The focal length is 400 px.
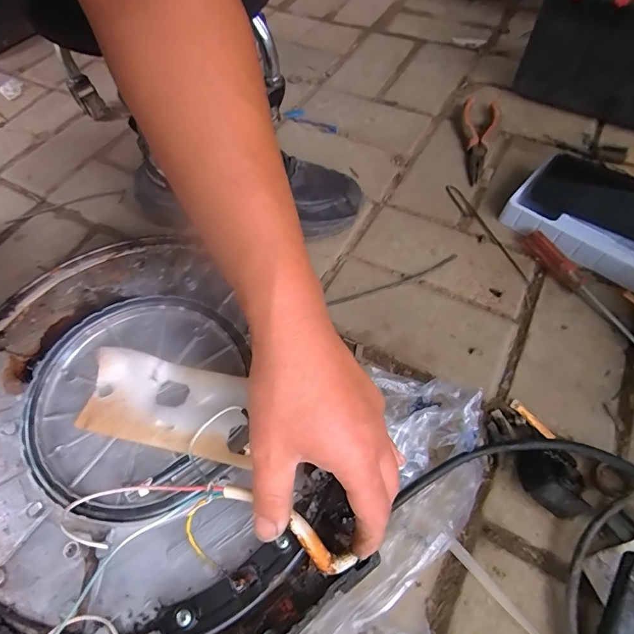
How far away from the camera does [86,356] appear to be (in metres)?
0.334

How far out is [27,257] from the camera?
0.466 metres

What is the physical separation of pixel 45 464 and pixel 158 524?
0.320 feet

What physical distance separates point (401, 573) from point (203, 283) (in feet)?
0.911

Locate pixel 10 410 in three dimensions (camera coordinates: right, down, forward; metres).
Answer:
(-0.244, 0.074, 0.303)

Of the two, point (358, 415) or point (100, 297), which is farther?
point (100, 297)

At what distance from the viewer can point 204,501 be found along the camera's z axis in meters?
0.247

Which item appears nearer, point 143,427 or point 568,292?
point 143,427

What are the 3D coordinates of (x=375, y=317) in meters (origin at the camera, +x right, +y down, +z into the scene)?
(0.058, 0.001, 0.411)

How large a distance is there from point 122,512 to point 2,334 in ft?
0.653

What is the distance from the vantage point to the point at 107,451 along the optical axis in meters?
0.294

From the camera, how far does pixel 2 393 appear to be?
0.310 meters

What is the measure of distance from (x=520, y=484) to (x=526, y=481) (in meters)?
0.014

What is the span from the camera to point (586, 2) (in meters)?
0.501

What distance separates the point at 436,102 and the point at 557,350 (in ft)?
1.375

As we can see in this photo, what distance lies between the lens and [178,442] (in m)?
0.285

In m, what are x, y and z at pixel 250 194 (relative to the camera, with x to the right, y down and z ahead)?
(-0.036, -0.065, 0.215)

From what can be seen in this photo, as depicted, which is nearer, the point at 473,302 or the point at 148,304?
the point at 148,304

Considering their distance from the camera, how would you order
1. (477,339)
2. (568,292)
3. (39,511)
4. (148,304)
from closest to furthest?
(39,511), (148,304), (477,339), (568,292)

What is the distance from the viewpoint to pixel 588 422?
1.188 ft

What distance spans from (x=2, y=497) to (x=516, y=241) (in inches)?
21.32

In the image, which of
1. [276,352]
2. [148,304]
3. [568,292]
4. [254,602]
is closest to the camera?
[276,352]

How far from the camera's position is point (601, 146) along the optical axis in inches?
21.88
